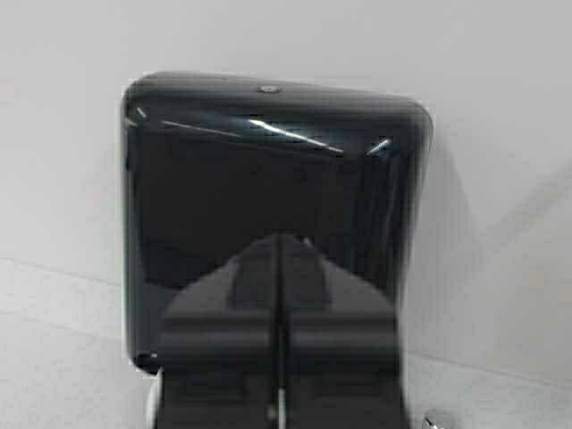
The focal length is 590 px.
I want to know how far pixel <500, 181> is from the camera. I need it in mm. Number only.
643
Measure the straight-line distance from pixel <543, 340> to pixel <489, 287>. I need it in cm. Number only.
9.0
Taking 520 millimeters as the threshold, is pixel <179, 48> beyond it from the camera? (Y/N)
Y
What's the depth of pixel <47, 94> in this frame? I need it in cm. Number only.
76.9
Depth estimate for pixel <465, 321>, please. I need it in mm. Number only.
707
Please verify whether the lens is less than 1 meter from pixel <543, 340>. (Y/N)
Y
